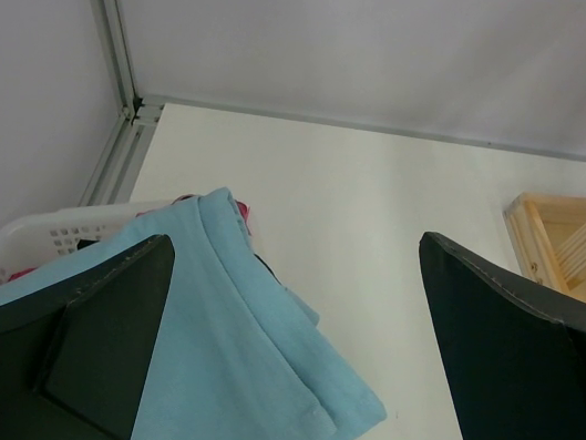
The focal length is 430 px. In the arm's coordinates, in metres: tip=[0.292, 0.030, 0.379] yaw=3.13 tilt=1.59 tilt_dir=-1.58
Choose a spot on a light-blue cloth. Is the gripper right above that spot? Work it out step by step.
Light-blue cloth: at (245, 379)
Going straight down, the gripper lands at: (262, 401)
Error right in the image ≈ -0.013 m
Error up in the image ≈ 0.014 m
Image right, in the arm's axes = (cos(yaw), sin(yaw)) = (cos(3.13), sin(3.13)) = (-1.000, 0.012)
Image up, in the arm's axes = (-sin(yaw), cos(yaw)) = (-0.012, -1.000)
Move = error right · image right + error up · image up = -0.013 · (-1.000, 0.012) + 0.014 · (-0.012, -1.000) = (0.013, -0.014) m
Goal = tip + move = (0.292, 0.030) + (0.013, -0.014) = (0.305, 0.016) m
Distance to move = √(0.013² + (-0.014)²) = 0.019 m
Lined up (within 0.02 m)? 0.019 < 0.02, so yes
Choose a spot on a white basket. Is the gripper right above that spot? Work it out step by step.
White basket: at (31, 241)
Going straight down, the gripper lands at: (262, 401)
Error right in the image ≈ -0.241 m
Error up in the image ≈ 0.162 m
Image right, in the arm's axes = (cos(yaw), sin(yaw)) = (cos(3.13), sin(3.13)) = (-1.000, 0.012)
Image up, in the arm's axes = (-sin(yaw), cos(yaw)) = (-0.012, -1.000)
Move = error right · image right + error up · image up = -0.241 · (-1.000, 0.012) + 0.162 · (-0.012, -1.000) = (0.239, -0.165) m
Goal = tip + move = (0.292, 0.030) + (0.239, -0.165) = (0.531, -0.135) m
Distance to move = √(0.239² + (-0.165)²) = 0.290 m
Lined up (within 0.02 m)? 0.290 ≥ 0.02, so no
